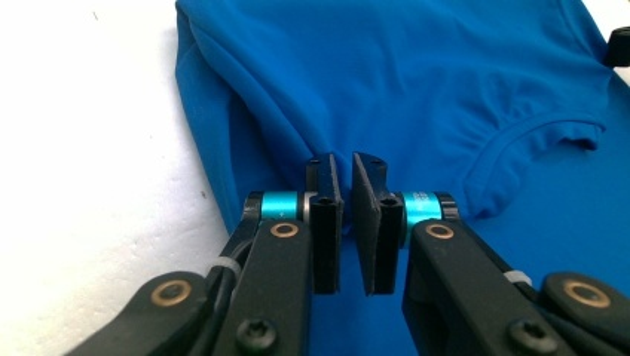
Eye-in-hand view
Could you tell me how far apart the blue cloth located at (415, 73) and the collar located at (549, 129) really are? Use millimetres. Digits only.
95
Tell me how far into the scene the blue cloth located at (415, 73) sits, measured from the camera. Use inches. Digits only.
6.7
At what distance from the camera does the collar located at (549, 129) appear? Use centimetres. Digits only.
19.3
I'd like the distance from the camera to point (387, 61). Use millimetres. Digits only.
164
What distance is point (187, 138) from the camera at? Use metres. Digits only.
0.116
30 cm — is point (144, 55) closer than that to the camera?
yes
